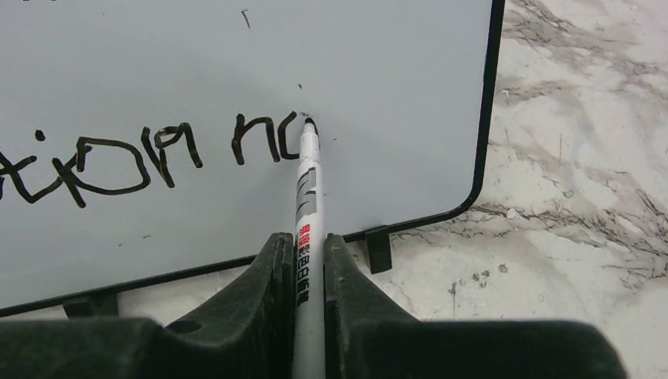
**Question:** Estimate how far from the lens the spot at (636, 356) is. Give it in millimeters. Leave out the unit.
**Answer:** 259

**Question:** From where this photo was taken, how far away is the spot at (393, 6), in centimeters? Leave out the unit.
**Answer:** 17.2

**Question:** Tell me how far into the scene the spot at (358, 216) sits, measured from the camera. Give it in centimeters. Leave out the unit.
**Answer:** 23.2

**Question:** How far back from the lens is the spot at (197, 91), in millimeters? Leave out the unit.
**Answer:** 178

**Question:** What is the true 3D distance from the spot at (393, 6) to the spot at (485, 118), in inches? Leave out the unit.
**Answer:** 2.9

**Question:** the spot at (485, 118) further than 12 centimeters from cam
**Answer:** Yes

